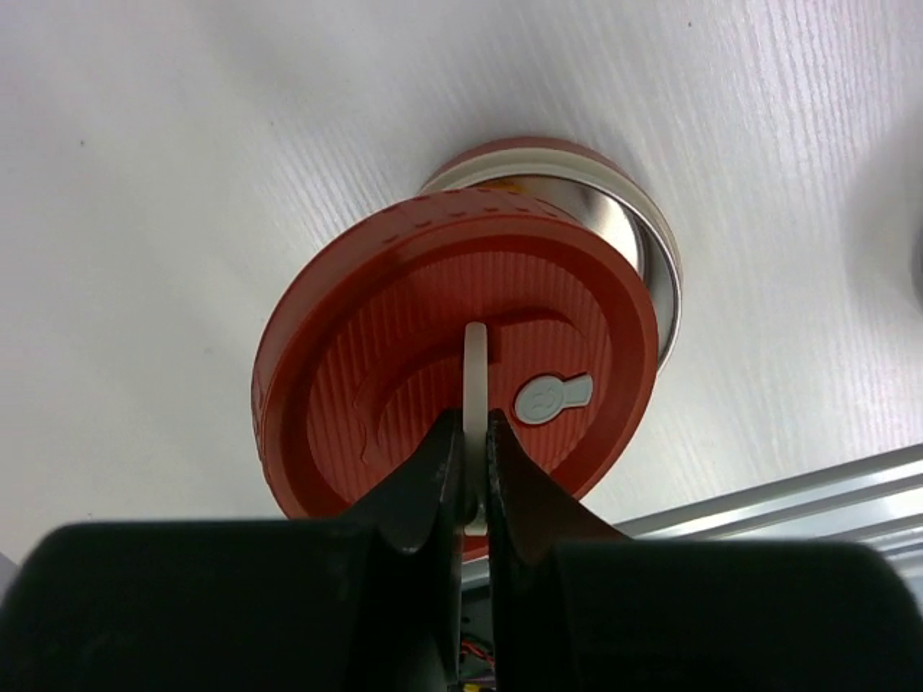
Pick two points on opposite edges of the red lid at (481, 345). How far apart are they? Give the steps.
Actual size ≈ 10.1 cm
Edge pixels: (256, 362), (654, 333)
Size in pixels = √((654 − 256)² + (362 − 333)²) = 399 px
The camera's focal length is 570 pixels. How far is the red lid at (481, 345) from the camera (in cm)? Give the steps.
Distance from the camera = focal length × actual size ÷ size in pixels = 570 × 10.1 ÷ 399 = 14.4 cm
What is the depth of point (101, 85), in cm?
22.6
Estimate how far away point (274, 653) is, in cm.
3.0
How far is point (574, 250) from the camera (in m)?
0.134
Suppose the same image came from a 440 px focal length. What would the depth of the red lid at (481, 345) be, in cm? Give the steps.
Distance from the camera = focal length × actual size ÷ size in pixels = 440 × 10.1 ÷ 399 = 11.1 cm
